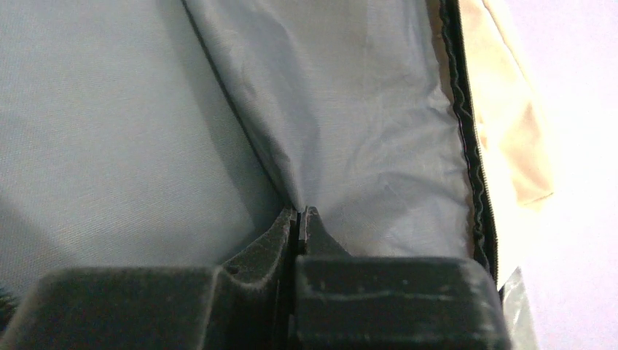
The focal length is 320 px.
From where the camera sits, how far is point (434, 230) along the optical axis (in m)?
0.18

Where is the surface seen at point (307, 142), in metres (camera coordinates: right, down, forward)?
(-0.004, -0.016, 0.160)

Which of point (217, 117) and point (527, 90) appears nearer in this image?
point (217, 117)

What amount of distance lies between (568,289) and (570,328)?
57 mm

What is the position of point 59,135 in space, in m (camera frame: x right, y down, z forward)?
(-0.083, -0.012, 0.101)

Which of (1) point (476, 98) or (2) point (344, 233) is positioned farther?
(1) point (476, 98)

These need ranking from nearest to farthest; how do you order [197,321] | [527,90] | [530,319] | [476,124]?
[197,321] → [476,124] → [527,90] → [530,319]

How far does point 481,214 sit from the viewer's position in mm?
192

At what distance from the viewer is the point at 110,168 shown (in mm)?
109

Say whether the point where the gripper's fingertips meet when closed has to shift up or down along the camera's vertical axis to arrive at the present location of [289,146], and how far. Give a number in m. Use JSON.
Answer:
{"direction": "up", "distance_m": 0.032}

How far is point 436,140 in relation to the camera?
0.20 m

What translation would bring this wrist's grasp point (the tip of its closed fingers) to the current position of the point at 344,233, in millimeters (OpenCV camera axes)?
(21, 12, 13)

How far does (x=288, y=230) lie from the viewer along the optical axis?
0.11 meters

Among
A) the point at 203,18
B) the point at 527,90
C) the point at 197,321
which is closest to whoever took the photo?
the point at 197,321

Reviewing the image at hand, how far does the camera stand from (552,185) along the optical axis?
23.8 cm

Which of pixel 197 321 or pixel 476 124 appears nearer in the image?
pixel 197 321

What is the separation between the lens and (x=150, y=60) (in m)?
0.12

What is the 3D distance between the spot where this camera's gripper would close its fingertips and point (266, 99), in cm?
5.7

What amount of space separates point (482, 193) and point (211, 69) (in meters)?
0.17

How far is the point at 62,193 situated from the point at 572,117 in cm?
44.8

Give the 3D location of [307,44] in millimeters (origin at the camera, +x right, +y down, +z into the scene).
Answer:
(-4, -69, 169)

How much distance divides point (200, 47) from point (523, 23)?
37.4 cm

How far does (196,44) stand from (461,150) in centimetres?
16.2

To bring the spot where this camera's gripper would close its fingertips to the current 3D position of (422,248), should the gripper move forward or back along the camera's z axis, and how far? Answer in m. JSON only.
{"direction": "forward", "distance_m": 0.025}

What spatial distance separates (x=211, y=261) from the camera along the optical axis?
0.13 m

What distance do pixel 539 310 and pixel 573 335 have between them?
0.04 metres

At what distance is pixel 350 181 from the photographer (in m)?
0.17
